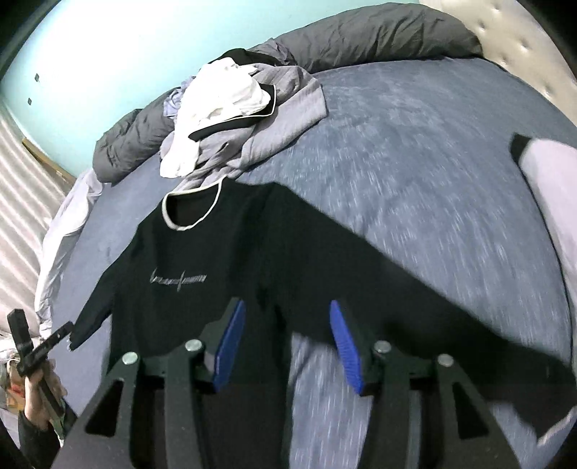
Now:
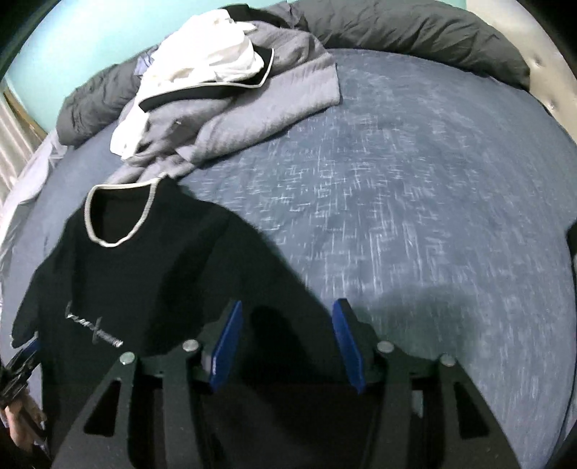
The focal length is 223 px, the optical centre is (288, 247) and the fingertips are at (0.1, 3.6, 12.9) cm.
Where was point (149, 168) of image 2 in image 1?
[207, 178]
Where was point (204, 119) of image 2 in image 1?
[242, 141]
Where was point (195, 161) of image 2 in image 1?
[242, 167]
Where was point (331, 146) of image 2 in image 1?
[324, 143]
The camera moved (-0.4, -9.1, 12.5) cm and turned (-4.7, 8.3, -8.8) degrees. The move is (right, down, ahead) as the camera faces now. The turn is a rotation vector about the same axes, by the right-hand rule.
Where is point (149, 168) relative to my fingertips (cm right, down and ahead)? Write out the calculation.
In image 1: (207, 178)
Lens distortion: too large to triangulate
Depth by eye ≈ 24.7 cm
Right of the camera ≈ -19.0 cm
Down from the camera ≈ -10.9 cm
Offset = (right, down, depth) − fingertips = (-19.0, -10.9, 24.7) − (0.1, 3.6, 12.9) = (-19.1, -14.5, 11.8) cm
If I closed now, would that point be between the fingertips? no
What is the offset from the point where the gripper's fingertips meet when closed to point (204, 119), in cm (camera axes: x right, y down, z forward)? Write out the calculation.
In image 1: (242, 141)
Lens distortion: too large to triangulate
Depth by eye ≈ 22.9 cm
Right of the camera ≈ -10.4 cm
Down from the camera ≈ -15.9 cm
Offset = (right, down, depth) − fingertips = (-10.4, -15.9, 22.9) − (0.1, 3.6, 12.9) = (-10.5, -19.5, 10.0) cm
If I closed now, would that point be between the fingertips? no
